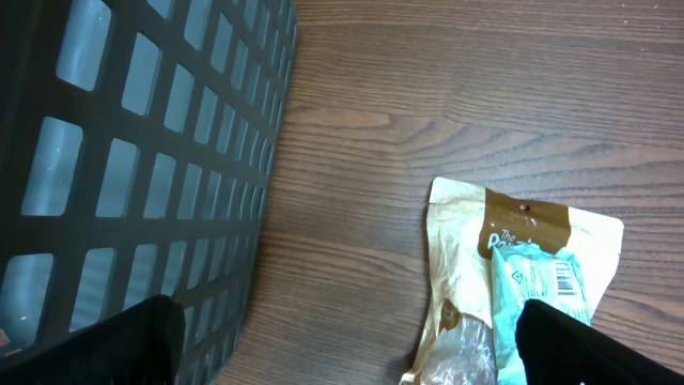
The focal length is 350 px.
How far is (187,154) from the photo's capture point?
0.494 ft

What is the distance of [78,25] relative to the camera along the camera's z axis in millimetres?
90

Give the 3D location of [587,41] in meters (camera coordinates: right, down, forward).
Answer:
(0.212, -0.132, 0.298)

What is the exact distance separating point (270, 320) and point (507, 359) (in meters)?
0.195

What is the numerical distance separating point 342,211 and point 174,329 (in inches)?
8.84

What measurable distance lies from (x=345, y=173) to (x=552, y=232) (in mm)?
176

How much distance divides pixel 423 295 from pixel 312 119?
0.188 m

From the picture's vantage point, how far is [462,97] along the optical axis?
0.309 metres

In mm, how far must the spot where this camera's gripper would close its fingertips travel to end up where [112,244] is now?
80

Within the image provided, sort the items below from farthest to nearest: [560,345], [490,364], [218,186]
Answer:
[490,364]
[218,186]
[560,345]

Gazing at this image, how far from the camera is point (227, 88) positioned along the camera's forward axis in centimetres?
17.5

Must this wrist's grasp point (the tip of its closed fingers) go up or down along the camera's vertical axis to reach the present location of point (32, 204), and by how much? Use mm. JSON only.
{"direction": "up", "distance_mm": 31}

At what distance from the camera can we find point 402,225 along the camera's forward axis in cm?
30.6

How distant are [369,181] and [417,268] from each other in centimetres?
8.8

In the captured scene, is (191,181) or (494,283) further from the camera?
(494,283)

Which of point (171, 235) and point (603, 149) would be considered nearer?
point (171, 235)

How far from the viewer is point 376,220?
12.20 inches

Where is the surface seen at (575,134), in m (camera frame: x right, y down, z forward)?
(0.197, -0.050, 0.292)

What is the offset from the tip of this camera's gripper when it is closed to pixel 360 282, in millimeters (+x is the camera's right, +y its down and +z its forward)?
(16, 45, 211)

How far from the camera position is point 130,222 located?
122mm

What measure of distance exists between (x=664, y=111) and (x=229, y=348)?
0.400 metres

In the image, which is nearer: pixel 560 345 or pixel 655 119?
pixel 560 345

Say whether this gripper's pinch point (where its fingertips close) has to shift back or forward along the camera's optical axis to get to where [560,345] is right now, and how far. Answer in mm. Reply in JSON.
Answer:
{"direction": "back", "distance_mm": 18}

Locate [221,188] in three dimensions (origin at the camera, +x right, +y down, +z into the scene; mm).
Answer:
(-68, -3, 194)

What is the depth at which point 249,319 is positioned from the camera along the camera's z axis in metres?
0.319

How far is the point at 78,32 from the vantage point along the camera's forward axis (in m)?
0.090

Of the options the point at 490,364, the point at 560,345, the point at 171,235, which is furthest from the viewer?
the point at 490,364
